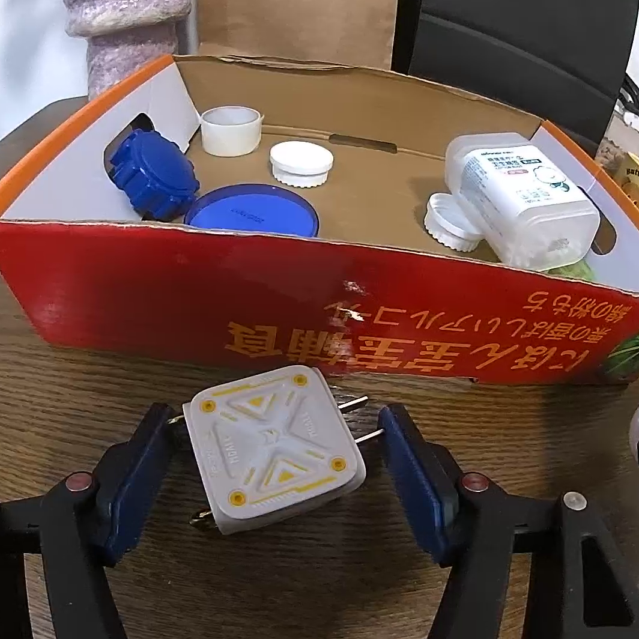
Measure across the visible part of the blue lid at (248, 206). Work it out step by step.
True span ≈ 6.1 cm
Edges: (196, 202), (315, 213)
Apparent span = √((315 - 196)² + (213 - 202)²) = 120 px
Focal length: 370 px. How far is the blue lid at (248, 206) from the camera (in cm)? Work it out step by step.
Depth = focal length · true span / apparent span = 370 · 6.1 / 120 = 18.8 cm
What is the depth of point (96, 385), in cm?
13.2
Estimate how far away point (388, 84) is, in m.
0.236
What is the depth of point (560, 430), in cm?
12.6
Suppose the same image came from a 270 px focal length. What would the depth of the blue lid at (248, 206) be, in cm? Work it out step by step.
Depth = focal length · true span / apparent span = 270 · 6.1 / 120 = 13.7 cm
